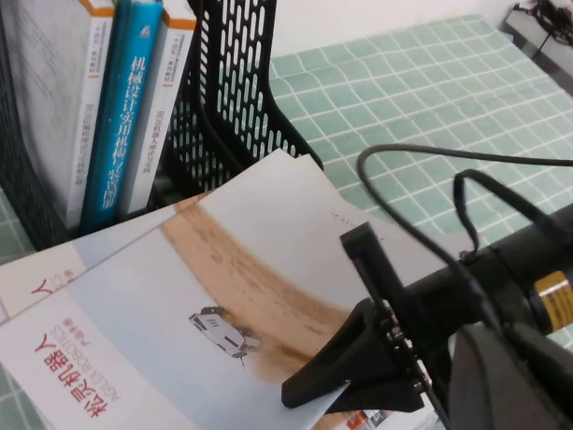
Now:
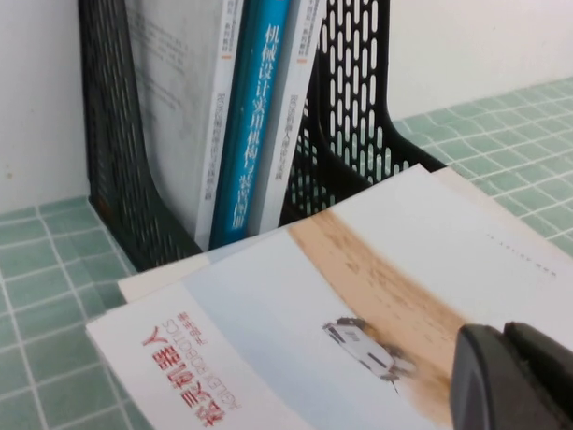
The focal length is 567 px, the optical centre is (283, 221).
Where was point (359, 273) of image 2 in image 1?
[221, 261]
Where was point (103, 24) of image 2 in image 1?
out of view
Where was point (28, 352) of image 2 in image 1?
out of view
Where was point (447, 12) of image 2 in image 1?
out of view
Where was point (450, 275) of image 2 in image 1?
[298, 264]
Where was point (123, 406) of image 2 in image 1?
hidden
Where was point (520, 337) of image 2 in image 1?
on the gripper
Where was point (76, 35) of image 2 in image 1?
out of view
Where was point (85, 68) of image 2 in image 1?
out of view
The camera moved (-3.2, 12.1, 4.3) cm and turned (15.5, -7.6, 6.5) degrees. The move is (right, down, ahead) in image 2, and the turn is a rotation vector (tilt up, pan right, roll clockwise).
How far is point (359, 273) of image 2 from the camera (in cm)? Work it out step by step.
Same point in image 1: (221, 261)
Lens distortion: small
Corrected for the turn = (221, 261) rotated by (-15.5, 7.6, -6.5) degrees = (310, 424)
Parallax in y = 424 - 273 = 151 px
Pixels from centre = 424 - 221 = 203 px
Depth = (focal length * move down - pixels from centre * move ahead) / parallax = (567 * 12.1 - 203 * 4.3) / 151 = (6860.7 - 872.9) / 151 = 5987.8 / 151 = 39.7 cm
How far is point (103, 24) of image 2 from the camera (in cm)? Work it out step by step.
Same point in image 1: out of view, so can't triangulate
Depth by eye ≈ 43.6 cm
